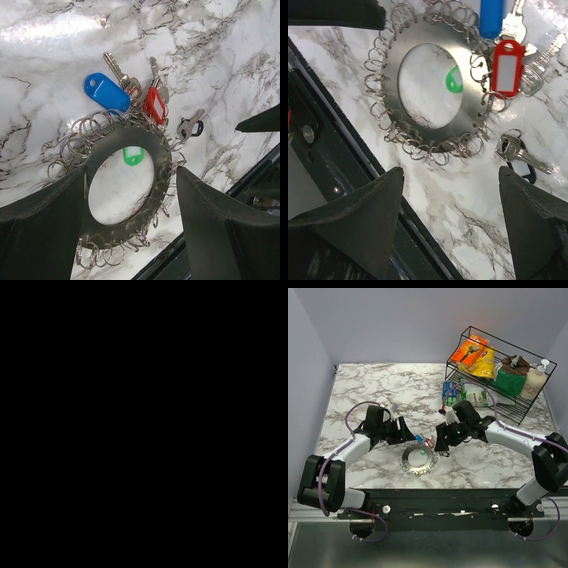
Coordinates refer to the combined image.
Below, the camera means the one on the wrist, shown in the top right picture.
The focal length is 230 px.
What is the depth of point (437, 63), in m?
0.232
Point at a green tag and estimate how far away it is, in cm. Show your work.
Position in the image: (455, 80)
Opposite edges: (451, 69), (456, 93)
Apparent size = √((456 − 451)² + (93 − 69)²) = 25 px
True size ≈ 2.4 cm
Distance from the camera = focal length × true size / apparent size = 230 × 2.4 / 25 = 22.1 cm
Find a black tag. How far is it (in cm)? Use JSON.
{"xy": [522, 169], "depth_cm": 20.9}
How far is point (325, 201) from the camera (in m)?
0.396
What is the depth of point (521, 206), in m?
0.095
